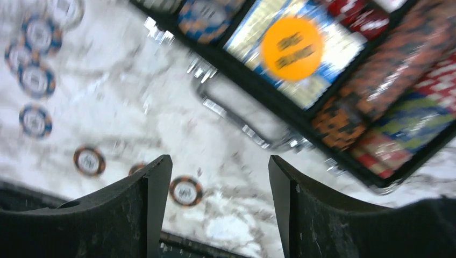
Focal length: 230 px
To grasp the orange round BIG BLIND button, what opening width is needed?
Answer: 4.8 cm
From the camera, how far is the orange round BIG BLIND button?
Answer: 18.3 cm
